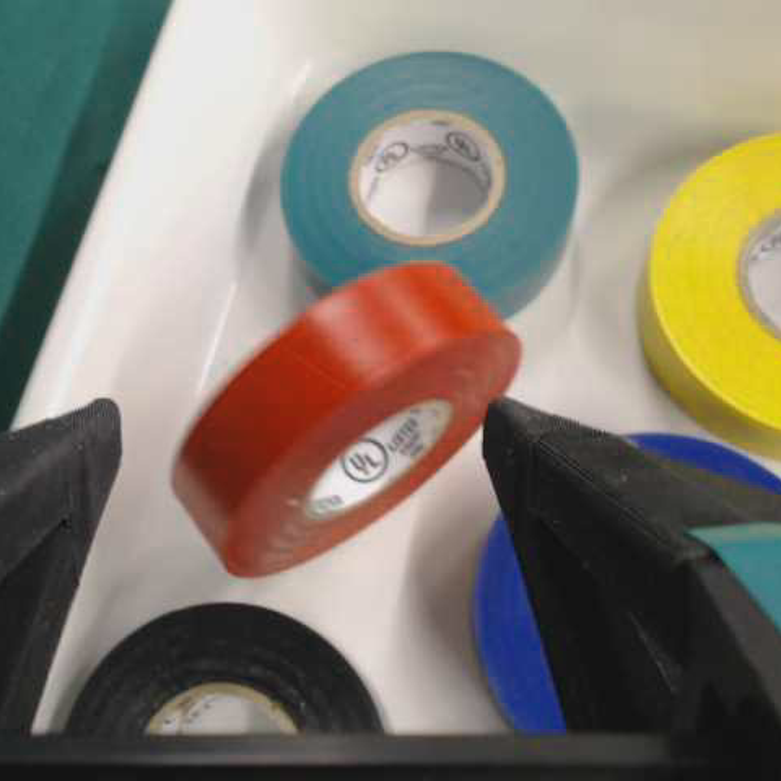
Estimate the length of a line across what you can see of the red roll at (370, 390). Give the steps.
Actual span ≈ 6.1 cm
Opposite edges: (206, 536), (478, 296)
Span in the image = √((478 − 206)² + (536 − 296)²) = 363 px
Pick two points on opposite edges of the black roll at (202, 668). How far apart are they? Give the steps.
Actual span ≈ 5.4 cm
Opposite edges: (95, 671), (349, 666)
Span in the image = √((349 − 95)² + (671 − 666)²) = 254 px
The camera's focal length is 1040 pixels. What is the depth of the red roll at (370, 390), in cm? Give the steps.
Depth = focal length × actual span ÷ span in the image = 1040 × 6.1 ÷ 363 = 17.5 cm
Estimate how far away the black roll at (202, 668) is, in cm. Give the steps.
Depth = focal length × actual span ÷ span in the image = 1040 × 5.4 ÷ 254 = 22.1 cm
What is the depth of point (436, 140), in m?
0.253
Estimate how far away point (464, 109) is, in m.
0.248
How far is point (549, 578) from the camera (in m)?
0.135
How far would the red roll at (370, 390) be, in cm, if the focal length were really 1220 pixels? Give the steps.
Depth = focal length × actual span ÷ span in the image = 1220 × 6.1 ÷ 363 = 20.5 cm
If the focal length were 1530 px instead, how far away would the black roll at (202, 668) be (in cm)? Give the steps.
Depth = focal length × actual span ÷ span in the image = 1530 × 5.4 ÷ 254 = 32.5 cm
